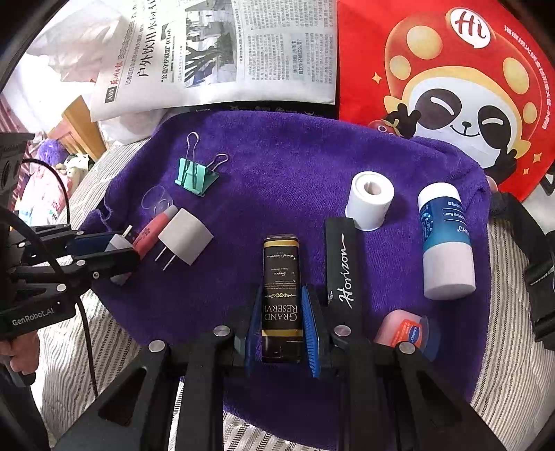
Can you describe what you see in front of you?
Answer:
I see a round black tray lined with purple cloth holding small items such as a green clip, a white plug, a bottle and two dark narrow packages, with a newspaper and a red cartoon package behind it.
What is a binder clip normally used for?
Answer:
Holding sheets of paper together.
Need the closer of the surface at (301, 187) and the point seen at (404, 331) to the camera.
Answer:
point seen at (404, 331)
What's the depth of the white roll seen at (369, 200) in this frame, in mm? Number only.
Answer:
120
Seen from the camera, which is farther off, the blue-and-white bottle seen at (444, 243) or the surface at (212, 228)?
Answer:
surface at (212, 228)
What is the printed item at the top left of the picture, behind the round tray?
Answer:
It is a newspaper.
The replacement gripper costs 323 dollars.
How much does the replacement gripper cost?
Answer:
323 dollars.
